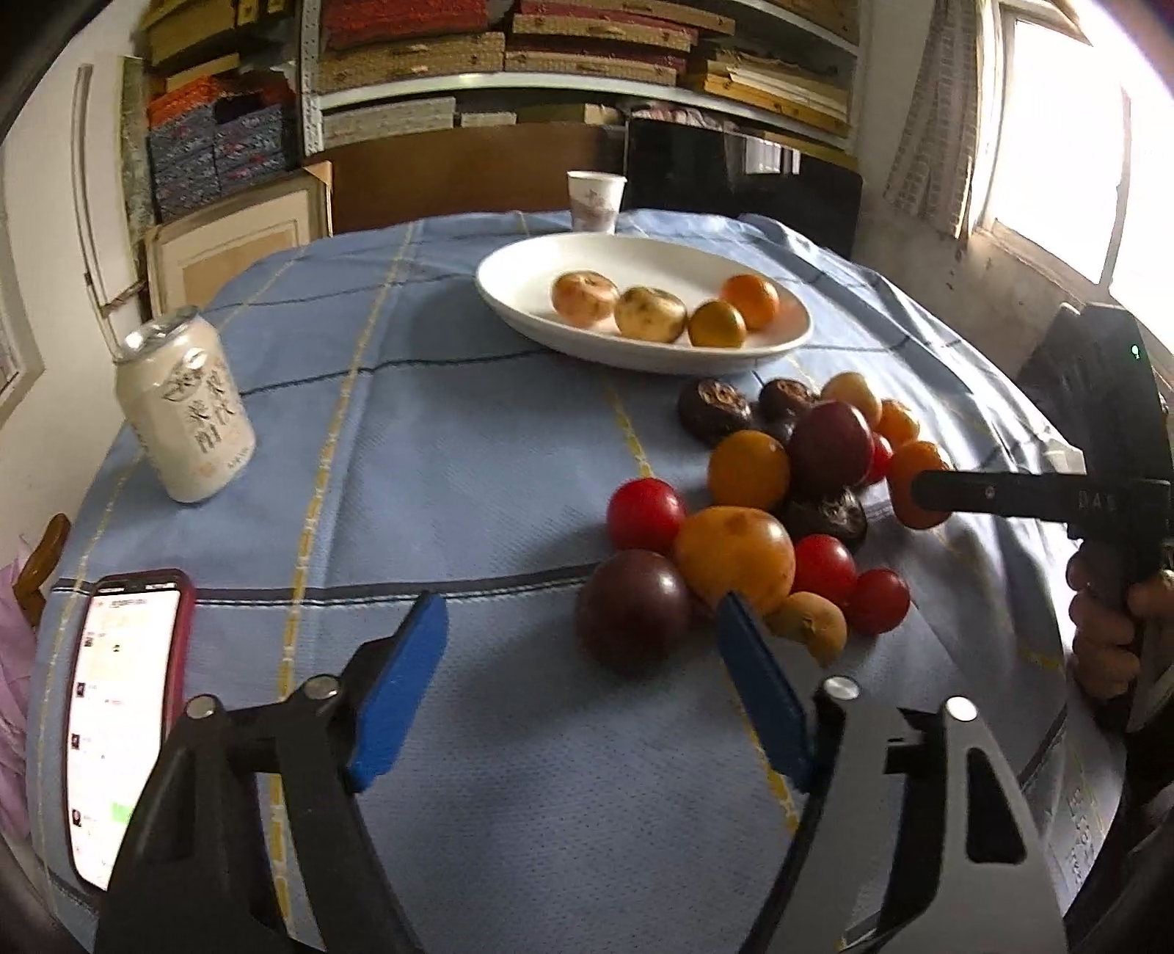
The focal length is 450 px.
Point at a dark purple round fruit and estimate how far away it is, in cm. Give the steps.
Location: (633, 607)
Edges: (590, 654), (676, 568)
Size in pixels = √((676 - 590)² + (654 - 568)²) = 122 px
True size ≈ 3.7 cm
Distance = focal length × true size / size in pixels = 450 × 3.7 / 122 = 13.6 cm
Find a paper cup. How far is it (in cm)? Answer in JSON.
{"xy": [596, 194], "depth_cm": 46.1}
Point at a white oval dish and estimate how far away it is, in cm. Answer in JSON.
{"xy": [515, 279], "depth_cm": 33.5}
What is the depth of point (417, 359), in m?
0.27
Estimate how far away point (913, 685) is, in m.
0.13
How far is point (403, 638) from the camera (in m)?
0.09
